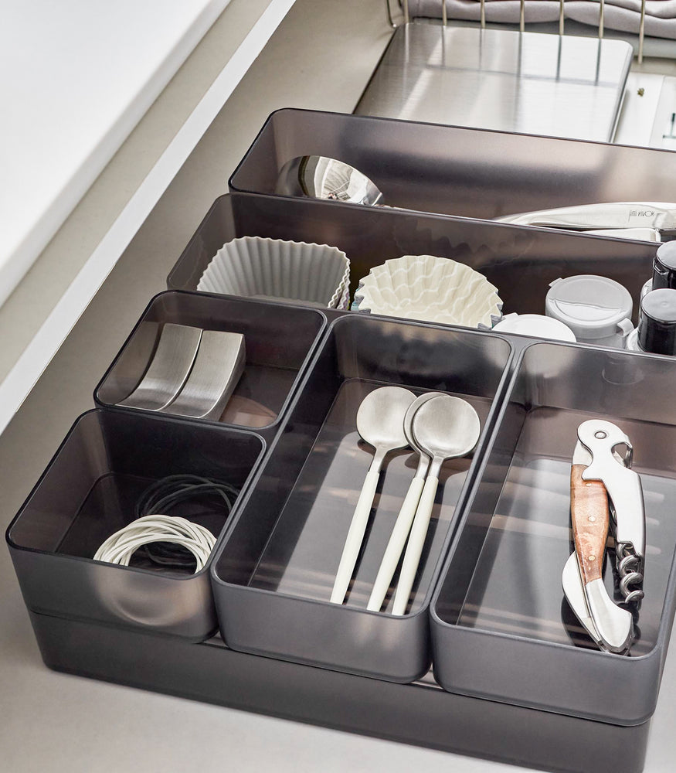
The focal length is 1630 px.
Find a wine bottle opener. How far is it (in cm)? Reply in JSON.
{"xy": [592, 528], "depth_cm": 66.7}
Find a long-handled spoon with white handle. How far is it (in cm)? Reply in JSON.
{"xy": [385, 440], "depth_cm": 73.0}
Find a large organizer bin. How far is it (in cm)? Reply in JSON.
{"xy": [418, 236], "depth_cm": 79.9}
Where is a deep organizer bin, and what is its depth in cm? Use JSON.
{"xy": [327, 497], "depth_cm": 71.5}
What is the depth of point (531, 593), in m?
0.67
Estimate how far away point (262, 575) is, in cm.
68.2
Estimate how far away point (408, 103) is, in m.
0.98
